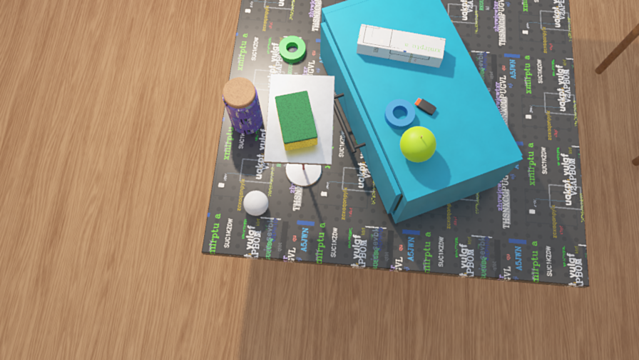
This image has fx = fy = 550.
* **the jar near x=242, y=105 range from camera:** 1.19 metres
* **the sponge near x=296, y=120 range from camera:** 0.99 metres
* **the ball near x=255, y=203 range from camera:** 1.22 metres
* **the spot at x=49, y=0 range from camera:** 2.19 metres
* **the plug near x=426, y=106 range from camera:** 1.15 metres
